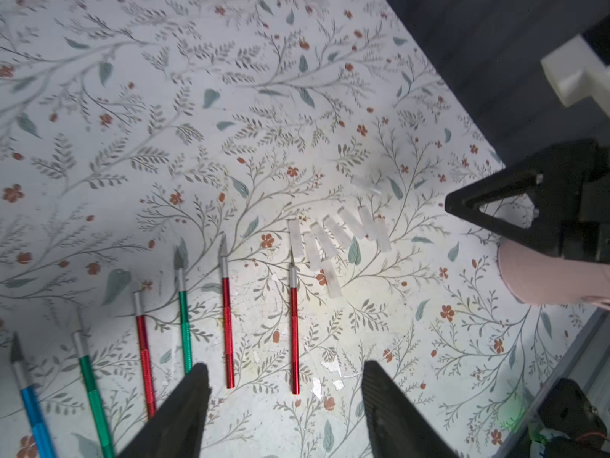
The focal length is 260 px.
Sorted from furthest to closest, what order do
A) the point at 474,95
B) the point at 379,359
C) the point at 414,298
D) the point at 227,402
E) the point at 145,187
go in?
the point at 474,95, the point at 414,298, the point at 379,359, the point at 145,187, the point at 227,402

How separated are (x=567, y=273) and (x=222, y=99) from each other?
446mm

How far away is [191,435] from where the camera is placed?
7.7 centimetres

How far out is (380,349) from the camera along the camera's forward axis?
29.1cm

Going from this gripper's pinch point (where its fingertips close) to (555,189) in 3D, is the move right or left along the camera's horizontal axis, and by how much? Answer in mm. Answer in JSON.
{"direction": "right", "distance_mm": 165}

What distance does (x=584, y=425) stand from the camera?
0.339 meters

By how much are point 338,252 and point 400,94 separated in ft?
0.896

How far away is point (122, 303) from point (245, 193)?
0.515ft

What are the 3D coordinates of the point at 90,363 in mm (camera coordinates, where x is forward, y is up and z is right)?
(199, -105, -180)

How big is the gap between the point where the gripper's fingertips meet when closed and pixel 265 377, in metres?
0.174

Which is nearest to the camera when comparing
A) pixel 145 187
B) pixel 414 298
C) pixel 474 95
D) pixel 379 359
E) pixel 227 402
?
pixel 227 402

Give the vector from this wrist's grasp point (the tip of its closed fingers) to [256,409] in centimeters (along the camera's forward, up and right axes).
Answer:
(14.0, -10.7, -3.7)

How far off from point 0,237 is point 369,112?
1.441 ft

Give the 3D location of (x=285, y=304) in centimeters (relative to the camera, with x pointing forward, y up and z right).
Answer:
(27.0, -7.4, -2.2)

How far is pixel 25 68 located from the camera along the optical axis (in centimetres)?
24.7

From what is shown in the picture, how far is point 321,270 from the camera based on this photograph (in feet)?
0.961

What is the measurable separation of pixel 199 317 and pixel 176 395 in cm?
18.2

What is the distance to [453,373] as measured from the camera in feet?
1.023

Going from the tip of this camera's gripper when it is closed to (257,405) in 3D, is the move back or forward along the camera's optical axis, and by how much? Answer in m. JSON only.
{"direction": "forward", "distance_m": 0.141}

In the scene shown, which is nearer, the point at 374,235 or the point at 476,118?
the point at 374,235

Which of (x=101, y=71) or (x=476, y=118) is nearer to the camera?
(x=101, y=71)

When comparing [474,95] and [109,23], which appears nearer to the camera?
[109,23]

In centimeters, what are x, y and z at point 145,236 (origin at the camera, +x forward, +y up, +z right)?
(24.3, -0.7, -16.0)

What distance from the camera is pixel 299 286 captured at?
28.1 centimetres

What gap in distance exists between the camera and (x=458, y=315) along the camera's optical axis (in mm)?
336

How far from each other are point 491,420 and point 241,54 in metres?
0.521

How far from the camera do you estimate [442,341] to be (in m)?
0.319
